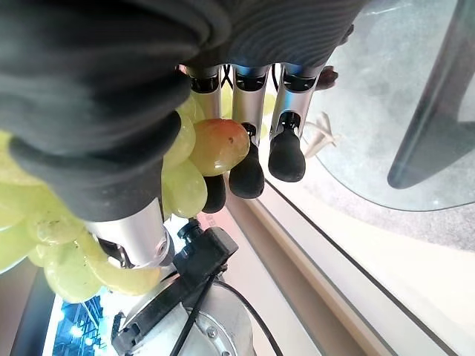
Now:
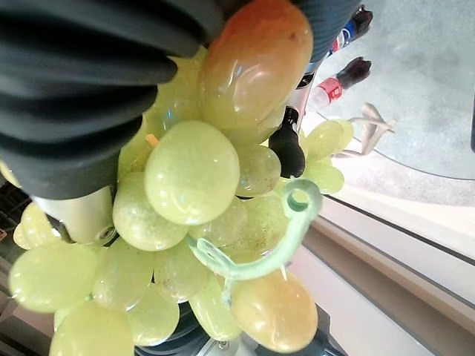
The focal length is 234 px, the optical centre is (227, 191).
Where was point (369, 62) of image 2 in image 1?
[336, 74]
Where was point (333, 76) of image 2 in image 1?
hidden
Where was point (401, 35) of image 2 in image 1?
[377, 61]
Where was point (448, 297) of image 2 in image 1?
[336, 294]
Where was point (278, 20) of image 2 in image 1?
moved
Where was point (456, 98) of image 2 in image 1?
[398, 134]
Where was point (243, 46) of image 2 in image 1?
moved
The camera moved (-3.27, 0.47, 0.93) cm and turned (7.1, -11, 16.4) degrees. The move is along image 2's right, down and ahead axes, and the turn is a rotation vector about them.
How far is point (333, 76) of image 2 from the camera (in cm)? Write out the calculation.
Match in image 1: hidden, so can't triangulate
Depth: about 58.8 cm
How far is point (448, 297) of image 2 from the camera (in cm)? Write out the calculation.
Match in image 1: (336, 294)
Lens distortion: small
Without the rotation = (336, 294) rotated by (-7.1, 11, -16.4) degrees = (442, 297)
Disparity in x = 442 - 448 = -6 px, too small to triangulate
Depth: about 109.8 cm
